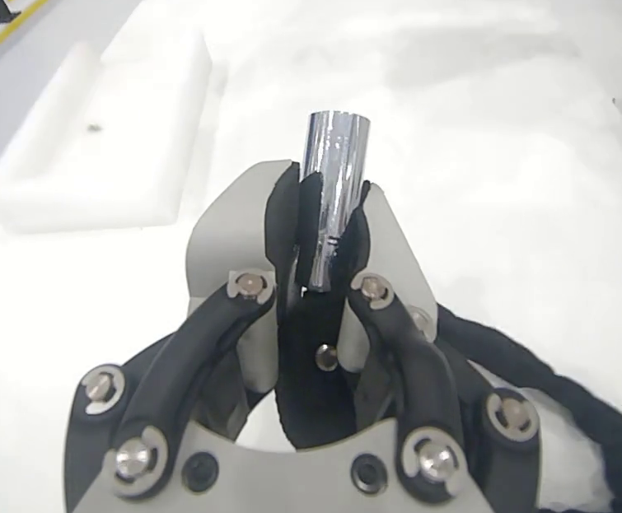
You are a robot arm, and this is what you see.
### What is the direct line distance between the white foam tray at (112, 151) and the chrome cylinder at (331, 191) (inches)?
13.1

### Is the chrome cylinder at (331, 191) nearer to the point the photo was taken from than the white foam tray at (112, 151)? True or false?
True.

### What is the depth value of the spot at pixel (305, 249) (inches)?
4.3

### Estimate, in the real 3D scene, the distance from the spot at pixel (412, 12) to the spot at pixel (305, 249). [inches]
20.3

### Quick one: depth of the spot at pixel (176, 352) (inches)?
3.0

### Quick one: depth of the spot at pixel (153, 219) (inches)?
12.7

### Compared with the spot at pixel (412, 12), is the spot at pixel (30, 46) closer to the camera? True or false?
False.

### The spot at pixel (170, 408) nearer to the lens than the spot at pixel (597, 48)? True or false?
True.

